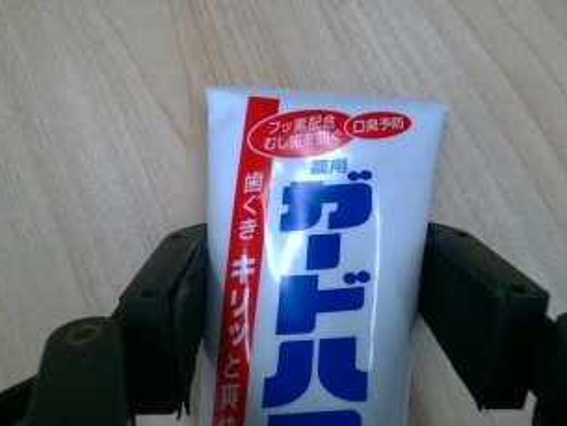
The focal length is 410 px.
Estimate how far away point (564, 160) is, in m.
0.112
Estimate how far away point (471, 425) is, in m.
0.105
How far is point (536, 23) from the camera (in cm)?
11.6
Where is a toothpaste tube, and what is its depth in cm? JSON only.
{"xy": [322, 157], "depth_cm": 9.2}
